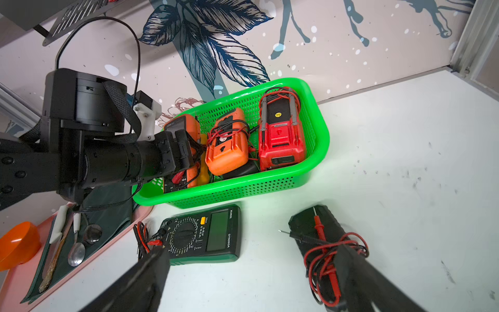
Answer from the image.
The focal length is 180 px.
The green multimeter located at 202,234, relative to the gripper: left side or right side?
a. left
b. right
a
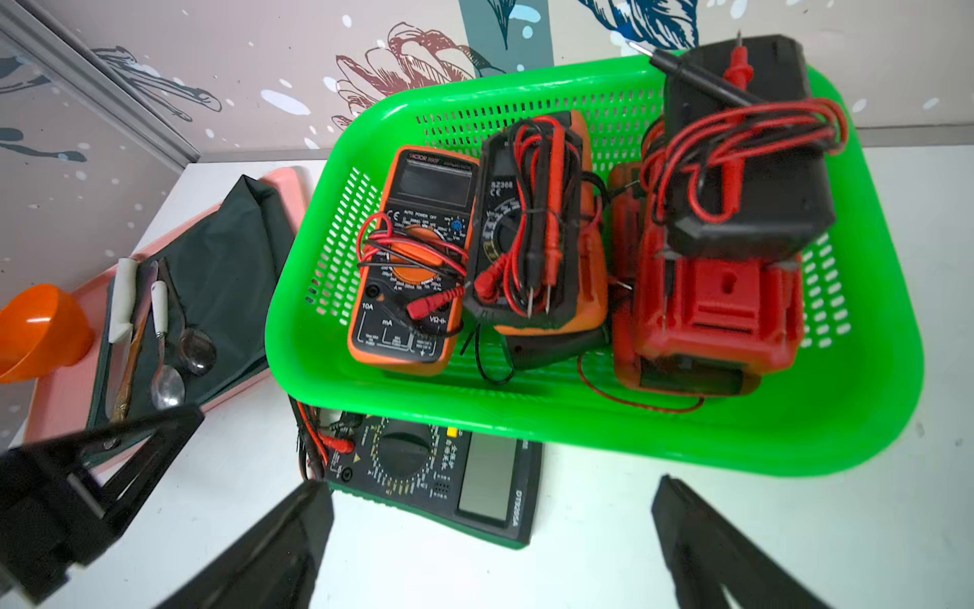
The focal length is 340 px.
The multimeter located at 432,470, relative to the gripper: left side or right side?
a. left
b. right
a
